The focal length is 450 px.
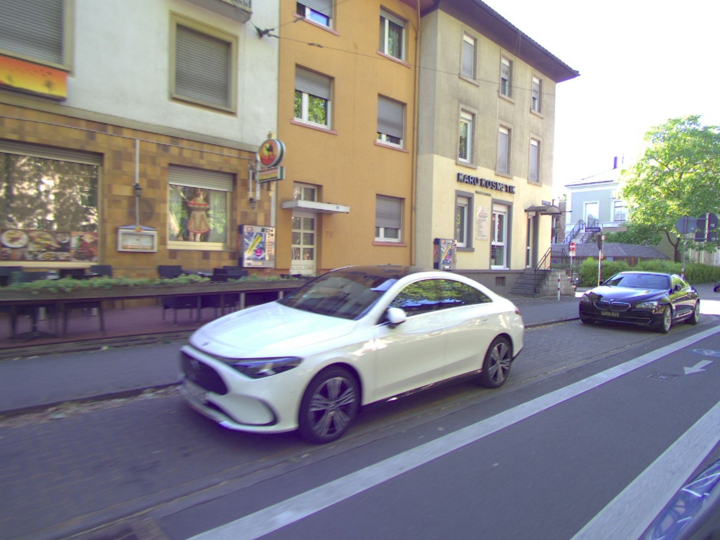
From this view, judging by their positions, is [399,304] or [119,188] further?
[119,188]

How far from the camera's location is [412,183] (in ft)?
51.5

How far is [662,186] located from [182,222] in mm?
41928

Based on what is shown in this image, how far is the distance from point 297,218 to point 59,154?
624 cm

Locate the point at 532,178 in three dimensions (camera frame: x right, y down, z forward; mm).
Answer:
(7375, -3801, 19895)

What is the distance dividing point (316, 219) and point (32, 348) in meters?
8.44

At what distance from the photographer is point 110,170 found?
29.7 feet

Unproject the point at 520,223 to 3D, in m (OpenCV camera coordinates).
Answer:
(6.68, -1.87, 19.38)

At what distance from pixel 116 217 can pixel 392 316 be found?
24.0ft

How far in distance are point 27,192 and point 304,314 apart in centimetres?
734

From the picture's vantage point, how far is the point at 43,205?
28.1 ft

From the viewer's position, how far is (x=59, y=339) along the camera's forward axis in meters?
5.97

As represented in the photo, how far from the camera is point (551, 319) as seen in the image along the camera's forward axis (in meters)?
11.6

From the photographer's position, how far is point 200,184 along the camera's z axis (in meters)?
10.7

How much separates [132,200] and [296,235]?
14.8 ft

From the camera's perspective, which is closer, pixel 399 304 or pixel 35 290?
pixel 399 304

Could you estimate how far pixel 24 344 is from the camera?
567cm

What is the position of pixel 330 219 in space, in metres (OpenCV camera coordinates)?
(-0.89, -1.43, 13.20)

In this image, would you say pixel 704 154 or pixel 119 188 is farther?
pixel 704 154

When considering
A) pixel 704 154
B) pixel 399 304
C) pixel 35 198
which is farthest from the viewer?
pixel 704 154

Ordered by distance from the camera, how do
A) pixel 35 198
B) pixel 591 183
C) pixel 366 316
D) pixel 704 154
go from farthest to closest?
1. pixel 591 183
2. pixel 704 154
3. pixel 35 198
4. pixel 366 316

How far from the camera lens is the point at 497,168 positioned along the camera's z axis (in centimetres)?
1787

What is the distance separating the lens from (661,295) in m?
10.8
